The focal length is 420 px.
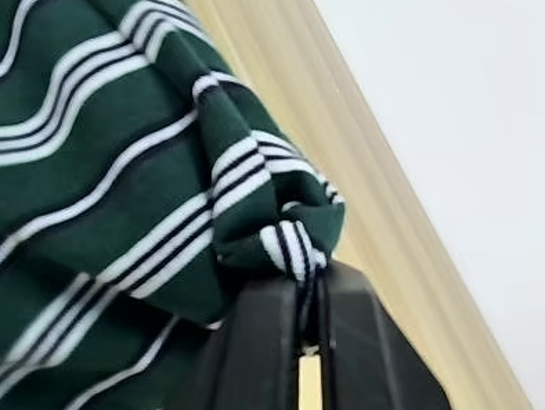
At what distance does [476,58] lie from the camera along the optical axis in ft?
1.868

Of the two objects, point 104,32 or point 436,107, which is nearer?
point 104,32

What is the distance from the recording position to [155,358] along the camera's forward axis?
0.097 metres

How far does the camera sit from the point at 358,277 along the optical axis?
7.7 cm

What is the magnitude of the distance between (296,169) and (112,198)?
43 mm

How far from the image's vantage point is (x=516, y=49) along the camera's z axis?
54.9 centimetres

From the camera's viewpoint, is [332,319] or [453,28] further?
[453,28]

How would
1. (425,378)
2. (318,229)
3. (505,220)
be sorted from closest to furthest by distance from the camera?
(425,378) → (318,229) → (505,220)

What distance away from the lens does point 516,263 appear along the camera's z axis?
0.553 meters

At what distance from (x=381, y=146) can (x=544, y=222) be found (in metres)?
0.226

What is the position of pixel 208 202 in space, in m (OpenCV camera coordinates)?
(-0.014, 0.000, 0.094)

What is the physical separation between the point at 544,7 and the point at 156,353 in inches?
24.68

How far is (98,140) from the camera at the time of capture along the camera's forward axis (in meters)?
0.100

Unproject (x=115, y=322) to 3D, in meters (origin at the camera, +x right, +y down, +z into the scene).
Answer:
(-0.036, 0.027, 0.095)

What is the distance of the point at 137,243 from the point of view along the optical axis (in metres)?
0.092

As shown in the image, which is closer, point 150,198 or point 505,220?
point 150,198

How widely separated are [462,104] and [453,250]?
0.196 meters

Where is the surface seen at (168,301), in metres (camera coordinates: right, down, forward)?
(-0.023, 0.021, 0.090)

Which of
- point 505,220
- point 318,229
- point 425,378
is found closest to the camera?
point 425,378

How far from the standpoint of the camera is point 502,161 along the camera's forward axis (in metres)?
0.559

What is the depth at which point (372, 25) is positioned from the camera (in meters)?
0.627

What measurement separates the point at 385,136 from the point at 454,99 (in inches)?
3.91

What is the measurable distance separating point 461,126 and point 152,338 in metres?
0.574
